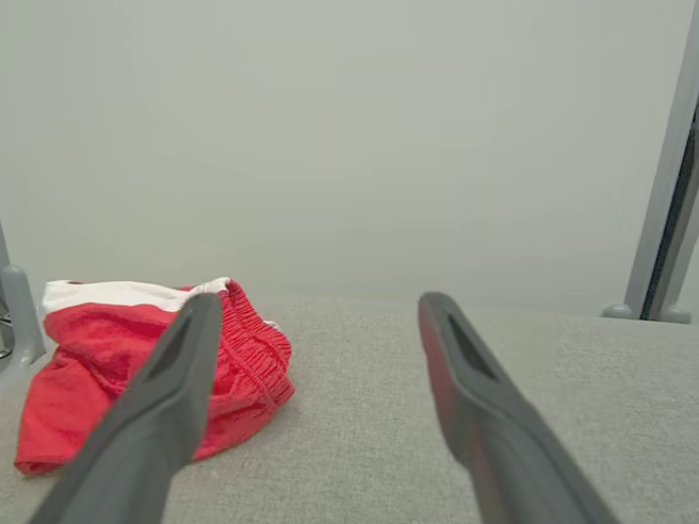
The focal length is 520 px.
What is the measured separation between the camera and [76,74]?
2.428ft

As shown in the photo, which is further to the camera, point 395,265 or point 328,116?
point 395,265

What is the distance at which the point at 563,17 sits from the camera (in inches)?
25.32

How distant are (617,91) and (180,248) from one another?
0.663 meters

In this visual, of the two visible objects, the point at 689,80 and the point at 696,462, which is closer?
the point at 696,462

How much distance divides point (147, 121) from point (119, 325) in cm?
52.1

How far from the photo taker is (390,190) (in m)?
0.751

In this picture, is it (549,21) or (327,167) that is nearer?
(549,21)

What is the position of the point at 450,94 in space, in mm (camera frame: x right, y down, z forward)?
(132, -221, 693)

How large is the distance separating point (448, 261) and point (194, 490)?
569mm

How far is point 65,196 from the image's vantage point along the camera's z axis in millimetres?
819

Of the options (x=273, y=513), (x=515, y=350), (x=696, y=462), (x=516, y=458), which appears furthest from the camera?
(x=515, y=350)

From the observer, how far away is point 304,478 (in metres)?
0.281

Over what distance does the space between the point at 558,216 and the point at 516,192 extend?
0.230ft

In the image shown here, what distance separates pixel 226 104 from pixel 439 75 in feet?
0.971

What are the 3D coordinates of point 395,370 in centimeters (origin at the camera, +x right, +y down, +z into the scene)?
(3.3, 7.9, 37.9)

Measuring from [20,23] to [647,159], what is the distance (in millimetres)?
886

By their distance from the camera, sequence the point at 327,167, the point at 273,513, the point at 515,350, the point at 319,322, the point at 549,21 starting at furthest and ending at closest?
the point at 327,167
the point at 549,21
the point at 319,322
the point at 515,350
the point at 273,513

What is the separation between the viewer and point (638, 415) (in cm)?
33.1

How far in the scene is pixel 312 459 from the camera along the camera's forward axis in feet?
0.966

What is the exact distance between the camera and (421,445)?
0.304 m

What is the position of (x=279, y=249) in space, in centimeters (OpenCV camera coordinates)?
(-11.0, -1.8, 80.7)

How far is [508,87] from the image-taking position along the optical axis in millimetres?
681
